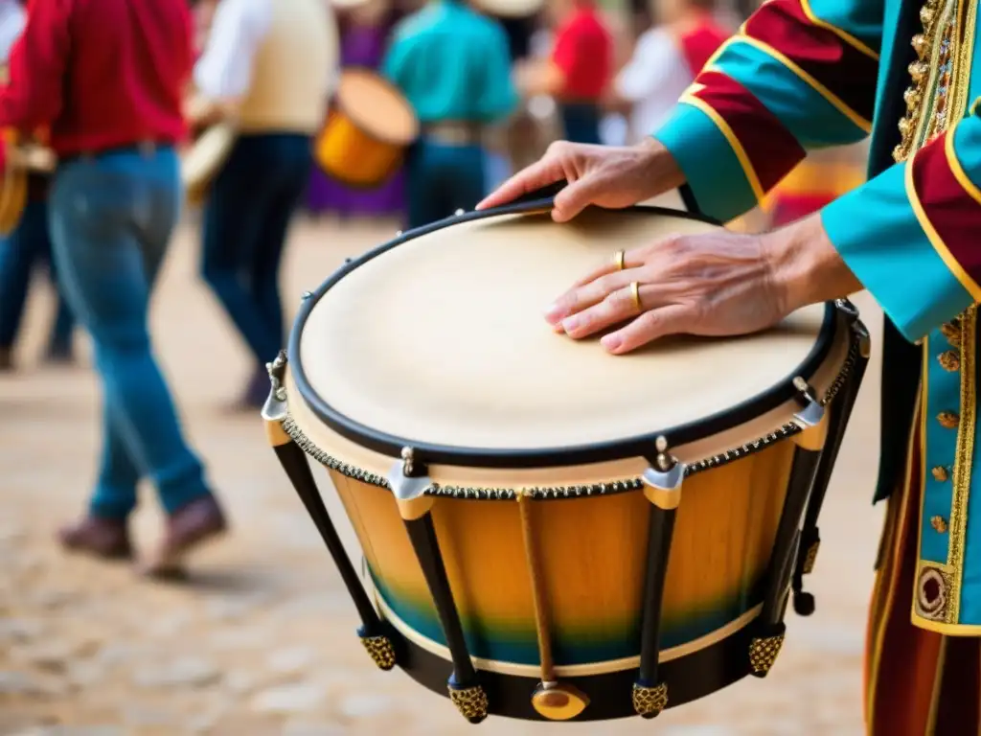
**the frame drum at (558, 471), width
In feet, please.**
1.5 ft

**What length does the drum lug at (410, 486) have? In feet, please.**
0.2 ft

**Depth check: which is nearer the camera, the yellow drum in background at (366, 130) or the jacket cuff at (896, 253)?**
the jacket cuff

**The yellow drum in background at (366, 130) — how wide is it in reality? In feet, please.**
1.0 ft

